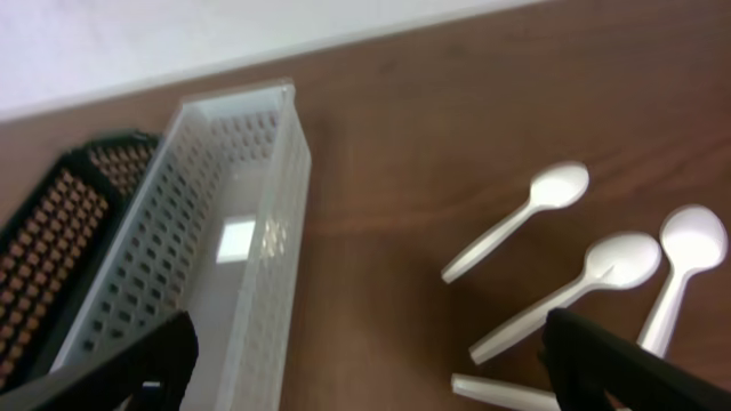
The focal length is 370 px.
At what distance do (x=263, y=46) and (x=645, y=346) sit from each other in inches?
22.19

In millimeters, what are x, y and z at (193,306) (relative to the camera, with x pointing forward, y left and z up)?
(328, 150, -91)

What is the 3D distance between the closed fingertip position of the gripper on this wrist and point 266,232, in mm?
177

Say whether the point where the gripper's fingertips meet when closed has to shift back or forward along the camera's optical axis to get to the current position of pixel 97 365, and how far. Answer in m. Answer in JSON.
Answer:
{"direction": "back", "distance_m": 0.031}

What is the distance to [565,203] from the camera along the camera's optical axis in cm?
31.1

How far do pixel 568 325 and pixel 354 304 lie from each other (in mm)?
228

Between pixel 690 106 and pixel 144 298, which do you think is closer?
pixel 144 298

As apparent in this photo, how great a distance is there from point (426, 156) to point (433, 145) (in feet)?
0.055

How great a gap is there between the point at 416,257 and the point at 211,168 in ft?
0.791

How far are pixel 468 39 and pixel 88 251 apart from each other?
51.4 centimetres

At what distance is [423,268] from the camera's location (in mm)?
304

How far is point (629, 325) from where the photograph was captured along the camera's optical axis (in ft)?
0.808

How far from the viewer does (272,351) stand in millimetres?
258

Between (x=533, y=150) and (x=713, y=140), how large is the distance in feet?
0.471

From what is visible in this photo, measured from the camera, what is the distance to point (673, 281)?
25.5cm

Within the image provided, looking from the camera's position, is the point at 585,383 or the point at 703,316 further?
the point at 703,316

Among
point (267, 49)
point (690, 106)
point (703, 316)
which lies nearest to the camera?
point (703, 316)

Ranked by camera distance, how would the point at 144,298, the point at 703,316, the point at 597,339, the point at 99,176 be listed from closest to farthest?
the point at 597,339 → the point at 703,316 → the point at 144,298 → the point at 99,176

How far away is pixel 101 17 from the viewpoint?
1.699 ft

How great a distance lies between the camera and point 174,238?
335mm

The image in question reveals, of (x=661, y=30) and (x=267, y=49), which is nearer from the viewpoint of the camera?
(x=661, y=30)

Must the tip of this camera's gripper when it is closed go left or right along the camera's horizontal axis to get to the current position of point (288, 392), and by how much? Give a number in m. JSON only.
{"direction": "left", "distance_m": 0.054}

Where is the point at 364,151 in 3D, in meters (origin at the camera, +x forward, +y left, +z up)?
(0.403, -0.003, 0.057)

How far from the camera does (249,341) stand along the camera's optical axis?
0.720ft

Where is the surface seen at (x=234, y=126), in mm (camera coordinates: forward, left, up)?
(379, 130, 80)

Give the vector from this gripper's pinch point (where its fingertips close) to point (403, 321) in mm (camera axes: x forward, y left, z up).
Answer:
(187, -32, -55)

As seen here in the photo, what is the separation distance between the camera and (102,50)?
0.557 metres
